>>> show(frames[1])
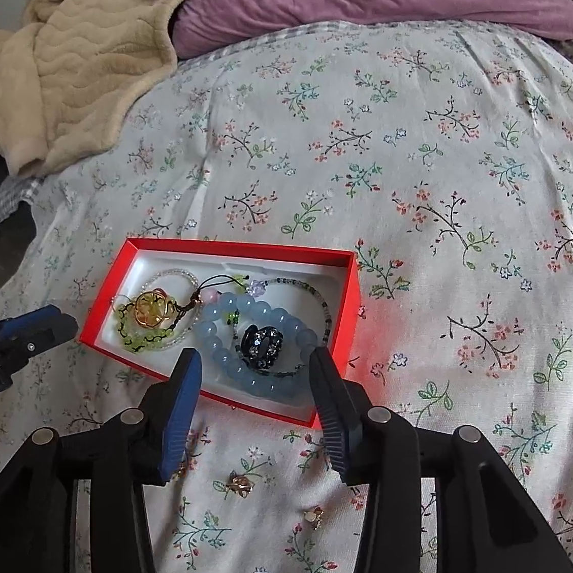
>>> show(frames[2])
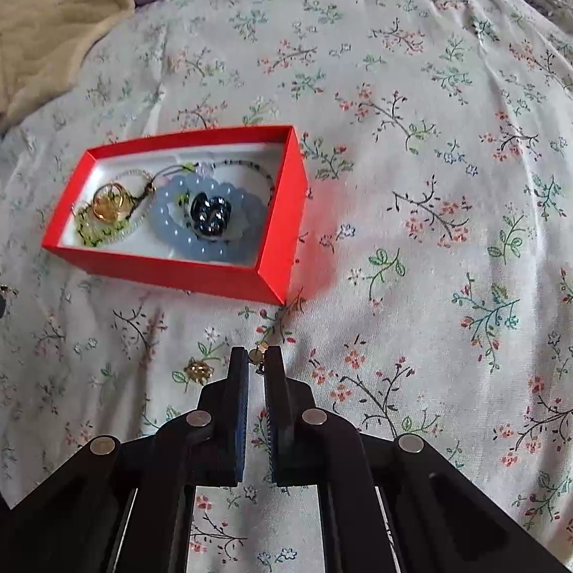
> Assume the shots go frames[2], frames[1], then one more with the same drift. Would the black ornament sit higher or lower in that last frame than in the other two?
lower
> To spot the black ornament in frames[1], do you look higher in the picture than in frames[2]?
no
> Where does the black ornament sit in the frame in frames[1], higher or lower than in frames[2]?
lower
